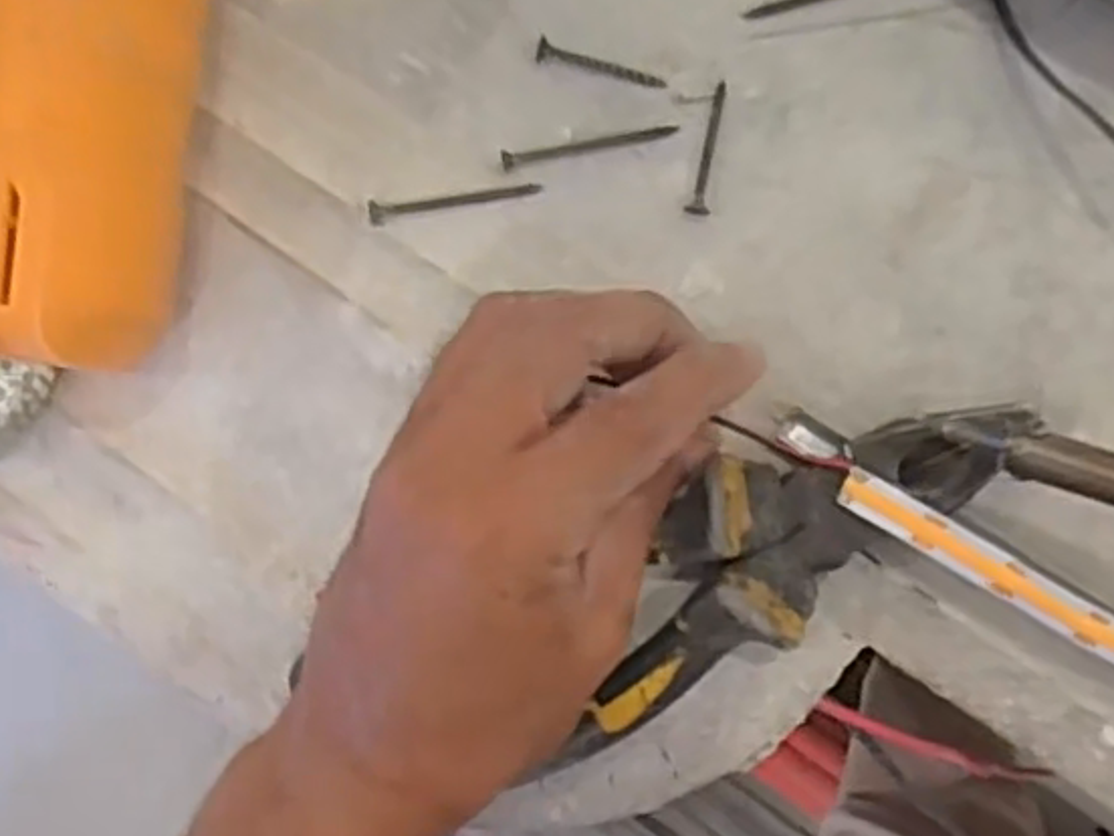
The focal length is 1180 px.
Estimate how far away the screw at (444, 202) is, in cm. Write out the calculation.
Edges: (368, 209), (541, 190)
Actual size ≈ 4.8 cm
Size in the image = √((541 - 368)² + (209 - 190)²) = 174 px
Distance = focal length × actual size / size in the image = 1180 × 4.8 / 174 = 32.6 cm
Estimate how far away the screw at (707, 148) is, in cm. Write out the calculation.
Edges: (717, 84), (698, 216)
Actual size ≈ 3.6 cm
Size in the image = √((717 - 698)² + (216 - 84)²) = 133 px
Distance = focal length × actual size / size in the image = 1180 × 3.6 / 133 = 31.9 cm
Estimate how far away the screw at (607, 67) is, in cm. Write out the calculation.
Edges: (538, 41), (665, 88)
Actual size ≈ 3.7 cm
Size in the image = √((665 - 538)² + (88 - 41)²) = 135 px
Distance = focal length × actual size / size in the image = 1180 × 3.7 / 135 = 32.3 cm
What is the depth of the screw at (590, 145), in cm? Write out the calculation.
Edges: (501, 161), (673, 134)
Actual size ≈ 4.7 cm
Size in the image = √((673 - 501)² + (161 - 134)²) = 174 px
Distance = focal length × actual size / size in the image = 1180 × 4.7 / 174 = 31.9 cm
